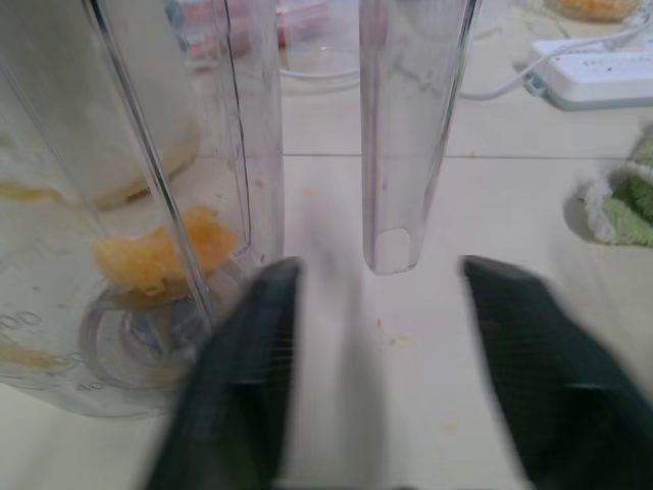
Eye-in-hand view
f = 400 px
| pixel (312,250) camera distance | 21.7 cm |
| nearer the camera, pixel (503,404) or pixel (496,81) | Pixel (503,404) |
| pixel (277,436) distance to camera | 6.9 cm |
